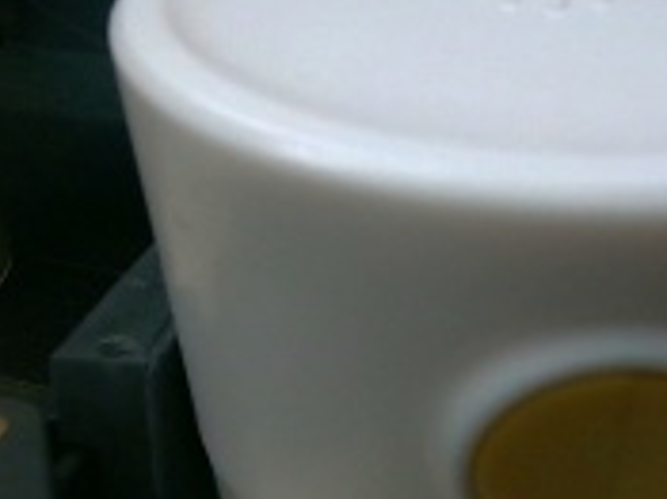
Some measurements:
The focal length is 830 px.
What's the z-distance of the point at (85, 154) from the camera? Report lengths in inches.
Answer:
~11.7 inches
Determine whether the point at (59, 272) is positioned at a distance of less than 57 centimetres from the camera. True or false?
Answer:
true
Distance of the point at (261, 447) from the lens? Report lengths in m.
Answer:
~0.064 metres
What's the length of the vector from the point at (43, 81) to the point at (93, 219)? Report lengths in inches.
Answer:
~4.7 inches
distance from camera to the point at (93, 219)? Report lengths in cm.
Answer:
~26.1 centimetres
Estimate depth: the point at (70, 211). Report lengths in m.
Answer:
~0.265 metres
